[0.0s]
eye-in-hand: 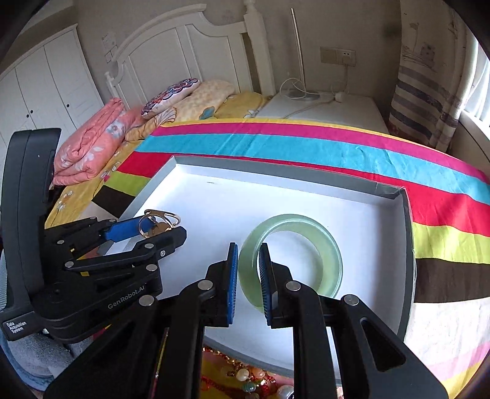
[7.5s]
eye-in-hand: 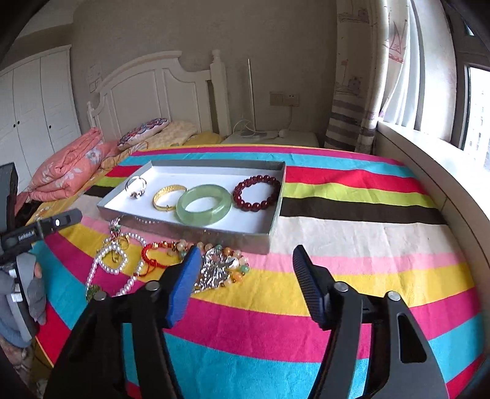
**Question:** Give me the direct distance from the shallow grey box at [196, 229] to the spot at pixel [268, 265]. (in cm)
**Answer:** 8.4 centimetres

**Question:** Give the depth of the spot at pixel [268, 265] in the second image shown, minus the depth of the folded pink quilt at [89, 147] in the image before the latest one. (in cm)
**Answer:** -53.6 centimetres

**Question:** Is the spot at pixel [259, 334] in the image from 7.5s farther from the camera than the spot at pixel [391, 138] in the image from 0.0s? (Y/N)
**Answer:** N

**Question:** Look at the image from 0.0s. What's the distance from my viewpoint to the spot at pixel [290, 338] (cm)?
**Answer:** 11.0 centimetres

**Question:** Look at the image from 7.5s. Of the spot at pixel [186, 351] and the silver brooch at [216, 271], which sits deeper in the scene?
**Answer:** the silver brooch at [216, 271]

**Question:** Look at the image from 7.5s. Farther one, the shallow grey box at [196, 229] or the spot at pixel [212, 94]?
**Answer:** the spot at pixel [212, 94]

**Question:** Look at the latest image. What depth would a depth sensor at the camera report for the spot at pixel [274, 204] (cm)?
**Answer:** 25.6 centimetres

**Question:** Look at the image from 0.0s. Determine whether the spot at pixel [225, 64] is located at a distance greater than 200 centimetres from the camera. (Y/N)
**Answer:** N

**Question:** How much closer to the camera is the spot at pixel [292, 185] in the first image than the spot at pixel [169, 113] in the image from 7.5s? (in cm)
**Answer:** 96.3 centimetres

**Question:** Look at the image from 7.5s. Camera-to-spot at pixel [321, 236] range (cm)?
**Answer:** 20.9 centimetres

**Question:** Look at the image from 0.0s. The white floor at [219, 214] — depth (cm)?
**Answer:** 19.9 centimetres

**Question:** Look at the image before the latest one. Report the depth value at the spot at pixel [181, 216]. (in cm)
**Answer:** 20.9 centimetres

